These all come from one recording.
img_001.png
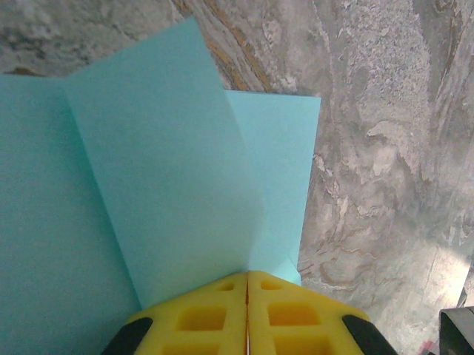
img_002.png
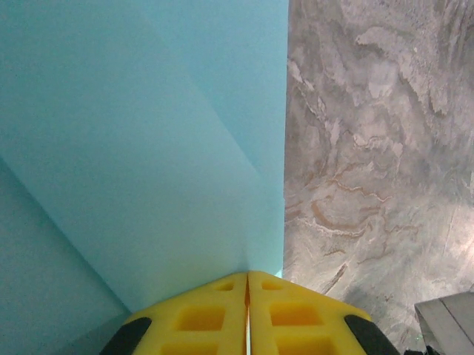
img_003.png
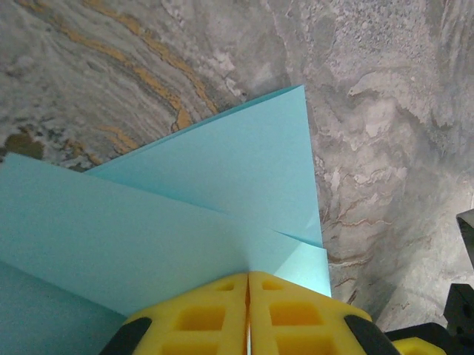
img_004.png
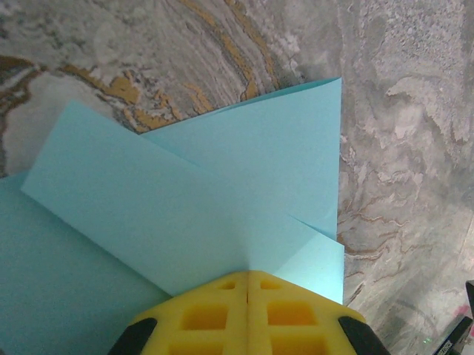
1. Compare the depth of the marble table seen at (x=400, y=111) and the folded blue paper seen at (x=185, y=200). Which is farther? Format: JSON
{"value": "marble table"}
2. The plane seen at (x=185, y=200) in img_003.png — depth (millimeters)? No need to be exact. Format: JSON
{"value_mm": 71}
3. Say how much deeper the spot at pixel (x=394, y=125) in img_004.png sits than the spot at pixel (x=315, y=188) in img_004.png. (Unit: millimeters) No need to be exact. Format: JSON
{"value_mm": 26}
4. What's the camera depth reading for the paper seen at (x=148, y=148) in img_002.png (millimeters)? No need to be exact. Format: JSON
{"value_mm": 62}
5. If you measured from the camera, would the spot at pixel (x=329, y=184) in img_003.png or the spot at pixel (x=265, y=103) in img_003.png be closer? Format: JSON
{"value": "spot at pixel (x=265, y=103) in img_003.png"}
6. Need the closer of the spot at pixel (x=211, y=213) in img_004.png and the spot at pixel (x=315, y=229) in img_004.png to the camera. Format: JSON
{"value": "spot at pixel (x=211, y=213) in img_004.png"}
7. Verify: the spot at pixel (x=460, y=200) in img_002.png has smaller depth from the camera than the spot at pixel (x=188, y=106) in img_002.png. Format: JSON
{"value": false}
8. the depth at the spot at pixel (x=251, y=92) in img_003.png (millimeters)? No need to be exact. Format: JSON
{"value_mm": 79}
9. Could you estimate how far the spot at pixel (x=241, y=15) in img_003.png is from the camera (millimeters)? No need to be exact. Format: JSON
{"value_mm": 71}
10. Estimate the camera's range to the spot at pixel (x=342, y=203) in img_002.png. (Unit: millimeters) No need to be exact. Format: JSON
{"value_mm": 123}
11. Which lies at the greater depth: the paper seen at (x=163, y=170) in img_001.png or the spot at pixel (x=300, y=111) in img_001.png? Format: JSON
{"value": "spot at pixel (x=300, y=111) in img_001.png"}
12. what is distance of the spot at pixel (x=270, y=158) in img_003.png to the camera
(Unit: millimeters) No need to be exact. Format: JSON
{"value_mm": 86}
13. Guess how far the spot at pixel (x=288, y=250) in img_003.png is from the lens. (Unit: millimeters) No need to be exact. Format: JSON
{"value_mm": 101}
